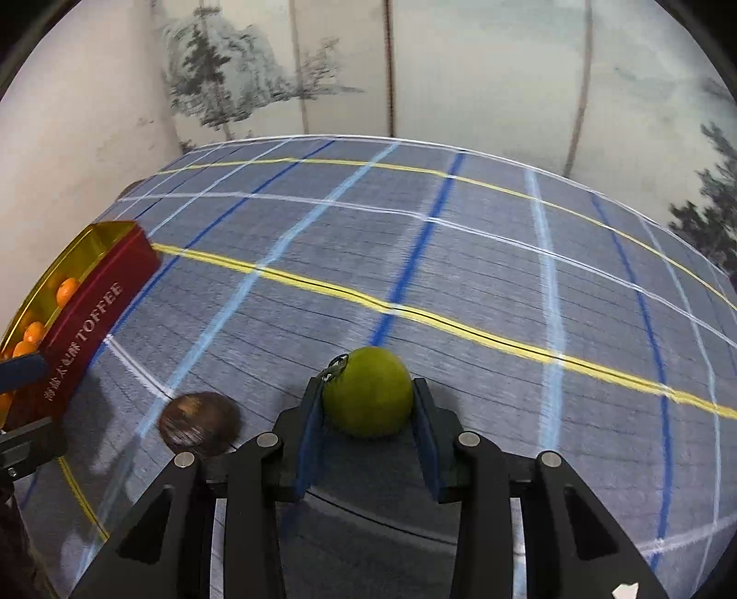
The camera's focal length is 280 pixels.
Input: Estimate the camera's range to pixel (606,317). Use centimetres. Roughly is fine.
Output: 15cm
Input: does pixel (262,457) exceed 3cm in distance from the camera
Reply YES or NO.
Output: YES
Input: Give me the depth of pixel (178,332). Use centimetres. Roughly is fine.
Output: 16cm
